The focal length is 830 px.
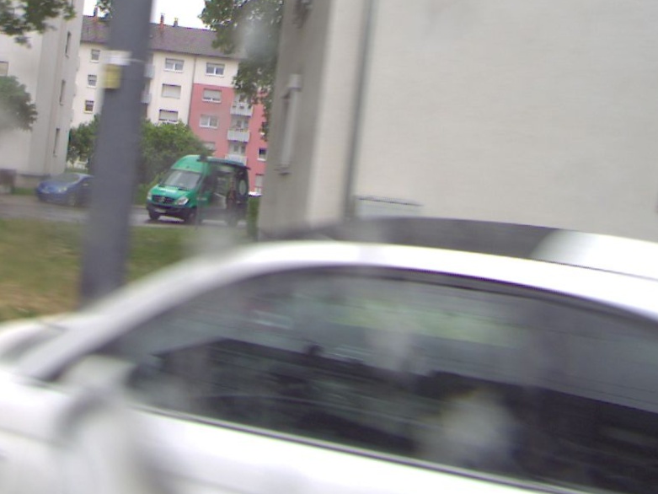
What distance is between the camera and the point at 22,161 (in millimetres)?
40691

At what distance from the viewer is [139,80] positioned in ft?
22.1

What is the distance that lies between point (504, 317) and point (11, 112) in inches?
1408

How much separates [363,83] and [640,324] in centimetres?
901

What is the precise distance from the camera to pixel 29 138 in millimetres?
40698

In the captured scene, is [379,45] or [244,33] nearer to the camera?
[379,45]

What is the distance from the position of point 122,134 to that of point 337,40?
4.64 metres

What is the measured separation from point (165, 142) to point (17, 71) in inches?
896

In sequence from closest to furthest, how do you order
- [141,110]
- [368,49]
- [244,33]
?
[141,110], [368,49], [244,33]

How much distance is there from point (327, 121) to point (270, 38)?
27.1 m

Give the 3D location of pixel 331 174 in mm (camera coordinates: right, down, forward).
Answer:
(-8, -902, 10752)

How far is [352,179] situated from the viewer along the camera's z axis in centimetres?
1064

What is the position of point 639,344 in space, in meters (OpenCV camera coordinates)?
(0.61, 0.19, 1.87)

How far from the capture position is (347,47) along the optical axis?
1068cm

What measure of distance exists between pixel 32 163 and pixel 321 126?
34.7 meters

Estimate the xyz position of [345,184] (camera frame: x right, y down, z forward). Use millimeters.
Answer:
(175, -773, 10789)

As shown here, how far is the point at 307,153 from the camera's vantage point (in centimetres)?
1167

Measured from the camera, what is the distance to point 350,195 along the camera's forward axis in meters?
10.6

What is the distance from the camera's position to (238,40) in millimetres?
36623

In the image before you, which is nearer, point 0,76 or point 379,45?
point 379,45

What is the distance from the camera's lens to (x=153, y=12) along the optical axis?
22.0 feet

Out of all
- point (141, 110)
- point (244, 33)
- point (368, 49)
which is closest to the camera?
point (141, 110)

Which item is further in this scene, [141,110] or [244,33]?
[244,33]
